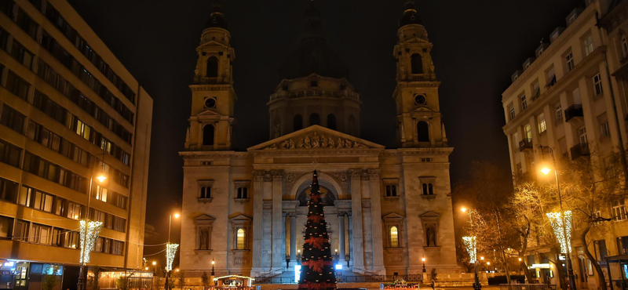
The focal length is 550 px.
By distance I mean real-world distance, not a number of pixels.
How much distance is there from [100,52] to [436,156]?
37.5m

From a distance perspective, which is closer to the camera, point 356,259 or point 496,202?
point 496,202

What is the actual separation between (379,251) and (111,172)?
28.5 metres

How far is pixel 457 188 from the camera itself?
49094 millimetres

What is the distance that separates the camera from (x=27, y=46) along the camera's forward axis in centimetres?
3700

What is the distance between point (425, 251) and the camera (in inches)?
2372

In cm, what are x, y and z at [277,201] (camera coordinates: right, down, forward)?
(-404, 629, 6034)

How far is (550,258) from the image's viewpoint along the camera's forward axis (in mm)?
44906

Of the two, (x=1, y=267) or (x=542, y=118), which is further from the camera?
(x=542, y=118)

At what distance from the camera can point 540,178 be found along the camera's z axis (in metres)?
43.4

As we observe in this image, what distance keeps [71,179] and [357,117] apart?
43.3 meters

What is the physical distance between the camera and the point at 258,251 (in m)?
58.9

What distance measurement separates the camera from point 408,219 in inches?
2408

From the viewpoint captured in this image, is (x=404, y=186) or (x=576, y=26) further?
(x=404, y=186)

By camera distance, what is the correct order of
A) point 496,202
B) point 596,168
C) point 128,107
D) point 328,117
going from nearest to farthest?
point 596,168 → point 496,202 → point 128,107 → point 328,117

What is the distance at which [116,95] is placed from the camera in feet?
173

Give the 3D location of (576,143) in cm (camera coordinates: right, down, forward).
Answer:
(1911, -14, 3972)

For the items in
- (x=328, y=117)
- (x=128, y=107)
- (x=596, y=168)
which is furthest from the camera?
(x=328, y=117)

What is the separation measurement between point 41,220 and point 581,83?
39.0m

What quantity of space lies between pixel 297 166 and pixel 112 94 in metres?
21.2

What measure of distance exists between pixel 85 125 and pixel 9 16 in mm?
13150

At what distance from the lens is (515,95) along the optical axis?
5188 centimetres

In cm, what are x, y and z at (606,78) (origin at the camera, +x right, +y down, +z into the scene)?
(1882, -427, 3512)
